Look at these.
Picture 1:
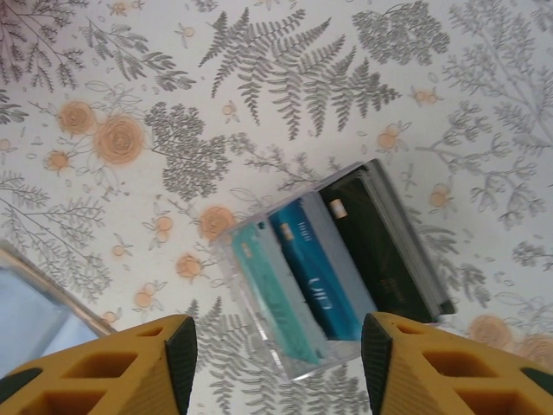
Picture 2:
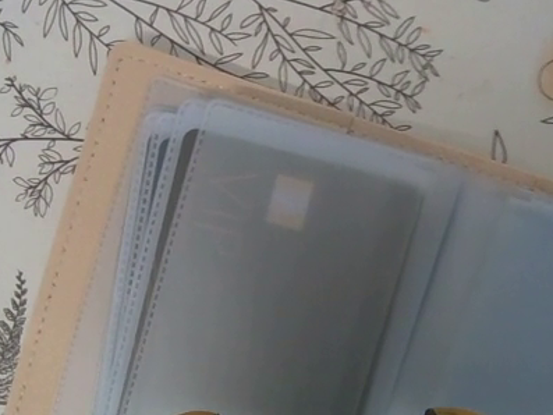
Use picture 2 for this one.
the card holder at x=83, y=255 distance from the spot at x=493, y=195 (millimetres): 100
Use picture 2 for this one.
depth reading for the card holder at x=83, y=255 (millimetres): 141
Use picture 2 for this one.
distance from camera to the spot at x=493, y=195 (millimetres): 119
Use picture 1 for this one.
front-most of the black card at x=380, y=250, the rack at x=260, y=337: black card
